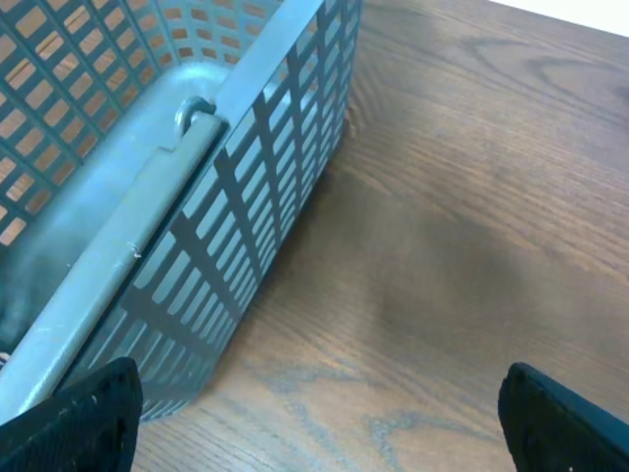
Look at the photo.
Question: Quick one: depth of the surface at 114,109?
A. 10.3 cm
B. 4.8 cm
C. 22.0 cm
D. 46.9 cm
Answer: D

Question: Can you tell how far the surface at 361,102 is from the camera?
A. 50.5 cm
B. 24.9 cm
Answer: A

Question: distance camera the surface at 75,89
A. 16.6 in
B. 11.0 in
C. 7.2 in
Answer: A

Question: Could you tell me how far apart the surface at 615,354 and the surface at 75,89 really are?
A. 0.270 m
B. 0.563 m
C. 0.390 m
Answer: B

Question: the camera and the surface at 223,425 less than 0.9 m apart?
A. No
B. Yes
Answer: B

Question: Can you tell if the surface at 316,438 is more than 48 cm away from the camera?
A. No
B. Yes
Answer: A

